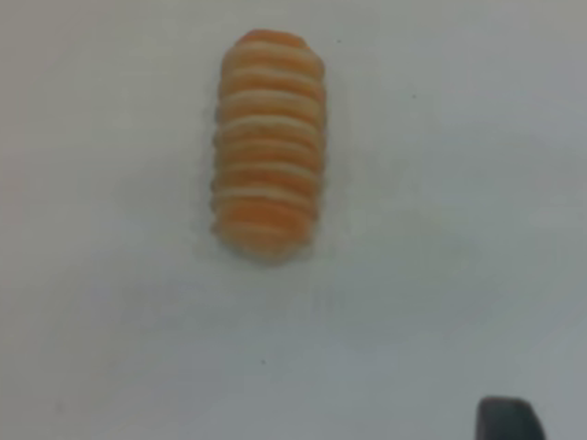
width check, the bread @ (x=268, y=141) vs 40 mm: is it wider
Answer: Yes
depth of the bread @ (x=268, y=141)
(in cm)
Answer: 45.3 cm
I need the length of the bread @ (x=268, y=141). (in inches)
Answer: 5.3 in
